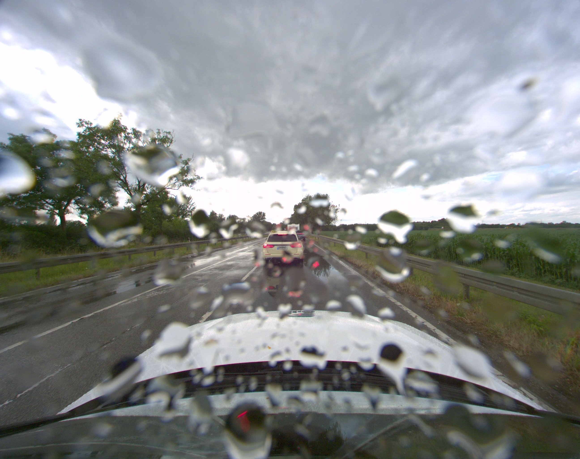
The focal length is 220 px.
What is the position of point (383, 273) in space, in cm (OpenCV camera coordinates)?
(284, 140, 690)

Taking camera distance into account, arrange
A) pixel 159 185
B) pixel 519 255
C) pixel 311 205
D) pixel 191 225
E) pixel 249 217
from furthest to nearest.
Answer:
pixel 311 205 → pixel 191 225 → pixel 249 217 → pixel 159 185 → pixel 519 255

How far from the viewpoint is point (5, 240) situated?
18.8 m

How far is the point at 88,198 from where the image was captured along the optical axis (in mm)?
22752

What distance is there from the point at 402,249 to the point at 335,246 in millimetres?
8675

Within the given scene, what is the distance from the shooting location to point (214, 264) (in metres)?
10.1

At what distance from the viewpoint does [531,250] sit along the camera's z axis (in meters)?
9.86

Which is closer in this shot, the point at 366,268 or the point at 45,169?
the point at 366,268

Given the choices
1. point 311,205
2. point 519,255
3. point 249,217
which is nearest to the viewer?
point 519,255

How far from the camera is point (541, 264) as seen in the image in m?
9.52

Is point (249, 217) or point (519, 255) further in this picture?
point (249, 217)

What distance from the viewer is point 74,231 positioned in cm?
2508

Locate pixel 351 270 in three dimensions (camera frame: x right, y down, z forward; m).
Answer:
(2.09, 1.52, 7.84)

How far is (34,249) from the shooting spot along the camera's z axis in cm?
2086

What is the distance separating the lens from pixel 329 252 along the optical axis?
1397 cm

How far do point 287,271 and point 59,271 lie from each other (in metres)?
9.21

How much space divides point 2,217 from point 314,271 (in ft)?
96.3

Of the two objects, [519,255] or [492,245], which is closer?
[519,255]

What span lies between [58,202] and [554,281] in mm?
40062

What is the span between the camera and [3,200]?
1977cm

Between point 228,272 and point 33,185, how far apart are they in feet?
81.1

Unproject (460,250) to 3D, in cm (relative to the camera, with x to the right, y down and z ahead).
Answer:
(1087, 141, 1417)

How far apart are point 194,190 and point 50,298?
16189 mm
